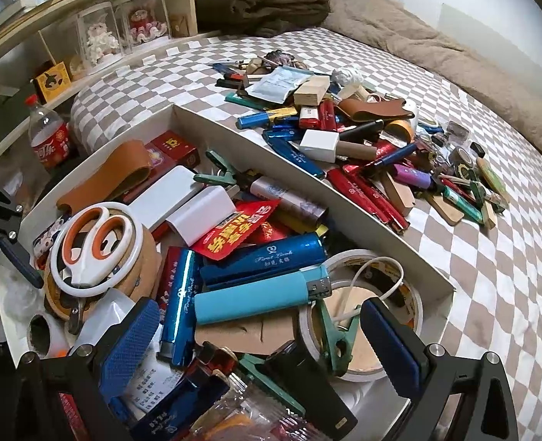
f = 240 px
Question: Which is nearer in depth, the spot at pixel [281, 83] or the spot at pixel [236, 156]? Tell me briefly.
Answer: Looks like the spot at pixel [236, 156].

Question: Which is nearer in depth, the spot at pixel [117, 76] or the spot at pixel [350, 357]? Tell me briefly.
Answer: Looks like the spot at pixel [350, 357].

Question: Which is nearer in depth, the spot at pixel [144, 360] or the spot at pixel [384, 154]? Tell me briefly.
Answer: Looks like the spot at pixel [144, 360].

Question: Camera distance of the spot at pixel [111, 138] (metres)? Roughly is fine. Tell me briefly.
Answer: About 0.28m from the camera.

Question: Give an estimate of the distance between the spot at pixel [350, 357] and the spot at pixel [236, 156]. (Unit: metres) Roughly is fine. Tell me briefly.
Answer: About 0.18m.

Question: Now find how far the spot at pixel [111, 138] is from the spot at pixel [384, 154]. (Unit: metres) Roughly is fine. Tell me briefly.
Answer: roughly 0.36m

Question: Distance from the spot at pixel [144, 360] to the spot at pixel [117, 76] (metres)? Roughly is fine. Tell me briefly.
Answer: Somewhere around 0.61m.

